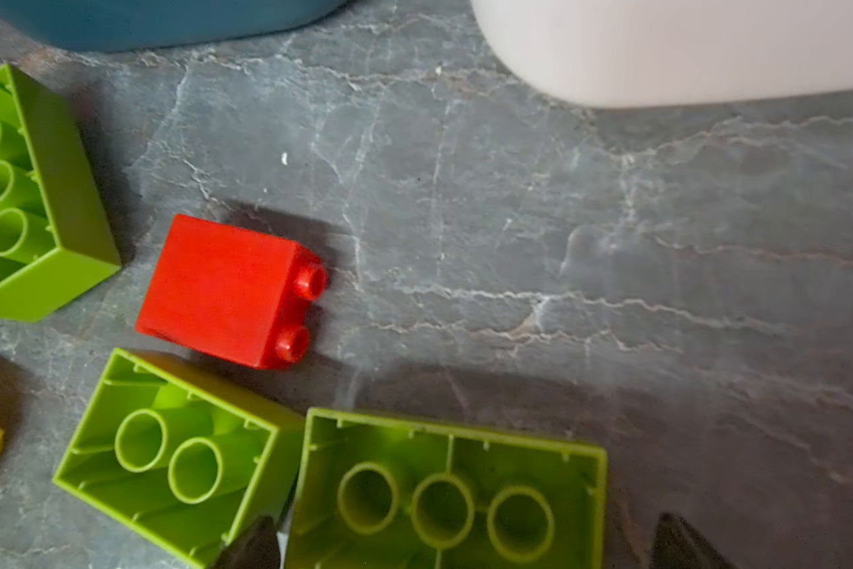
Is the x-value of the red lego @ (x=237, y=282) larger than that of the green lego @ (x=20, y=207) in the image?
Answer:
yes
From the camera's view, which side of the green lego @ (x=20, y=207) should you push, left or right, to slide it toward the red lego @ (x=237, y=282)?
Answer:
left
